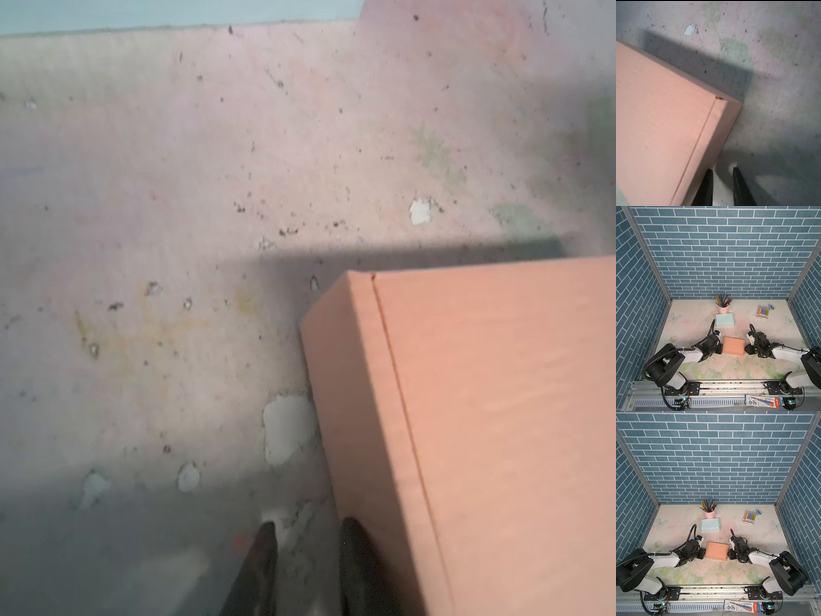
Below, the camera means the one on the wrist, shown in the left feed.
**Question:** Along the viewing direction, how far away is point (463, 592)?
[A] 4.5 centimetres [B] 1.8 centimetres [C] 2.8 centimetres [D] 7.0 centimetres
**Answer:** [D] 7.0 centimetres

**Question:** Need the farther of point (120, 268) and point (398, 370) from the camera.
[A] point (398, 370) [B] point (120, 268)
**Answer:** [B] point (120, 268)

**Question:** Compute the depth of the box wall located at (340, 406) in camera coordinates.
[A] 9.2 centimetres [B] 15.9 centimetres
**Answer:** [A] 9.2 centimetres

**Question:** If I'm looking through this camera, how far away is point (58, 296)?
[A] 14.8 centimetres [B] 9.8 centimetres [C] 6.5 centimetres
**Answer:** [B] 9.8 centimetres

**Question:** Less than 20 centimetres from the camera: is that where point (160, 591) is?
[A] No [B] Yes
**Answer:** [B] Yes

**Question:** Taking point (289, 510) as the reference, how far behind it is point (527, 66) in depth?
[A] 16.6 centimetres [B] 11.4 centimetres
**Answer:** [B] 11.4 centimetres

